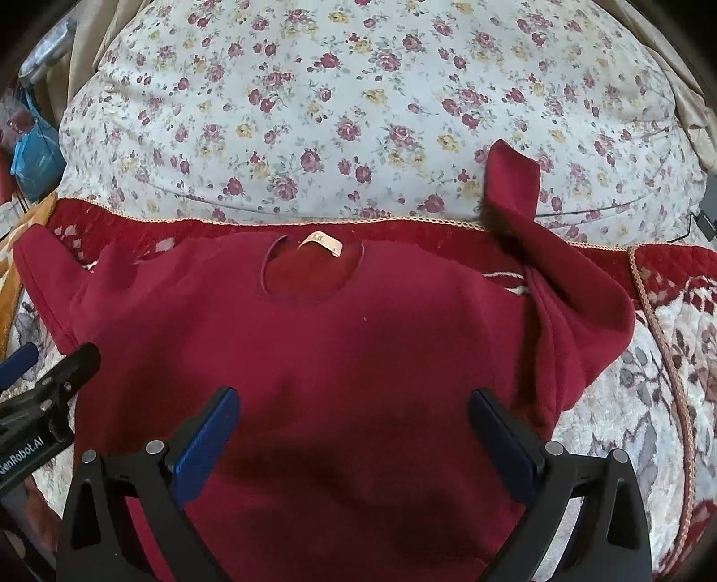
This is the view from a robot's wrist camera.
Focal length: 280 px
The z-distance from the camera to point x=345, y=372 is 17.2 centimeters.
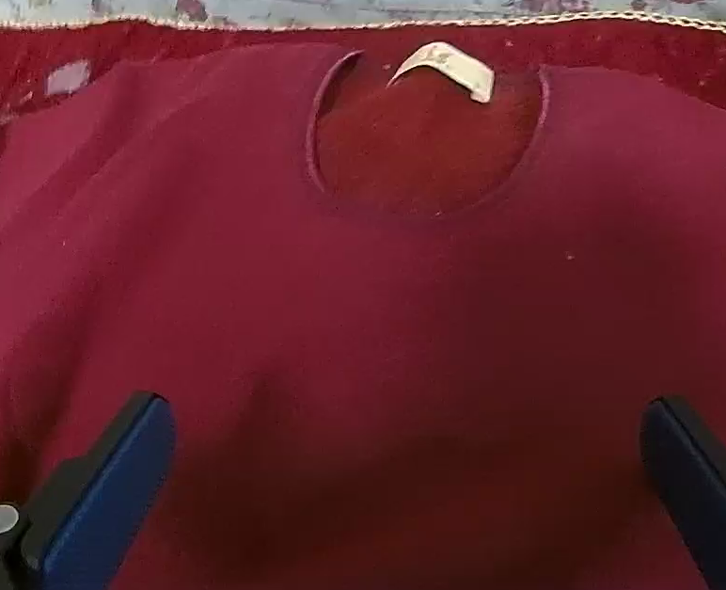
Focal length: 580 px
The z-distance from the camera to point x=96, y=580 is 7.9 centimeters.
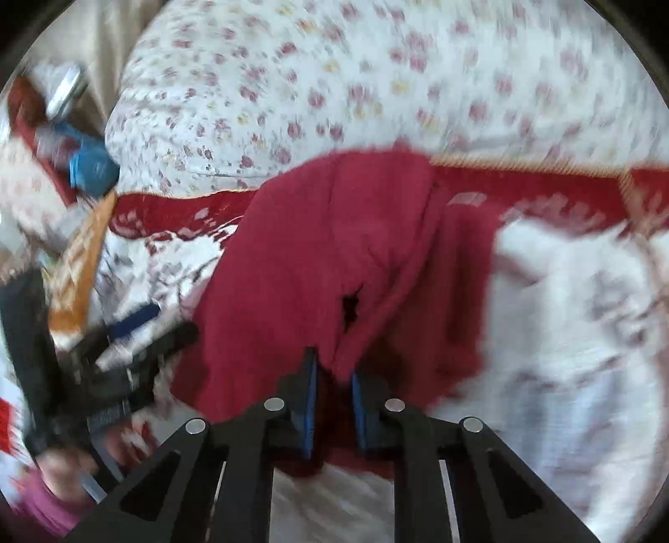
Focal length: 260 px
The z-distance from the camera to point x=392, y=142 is 29.7 centimeters.
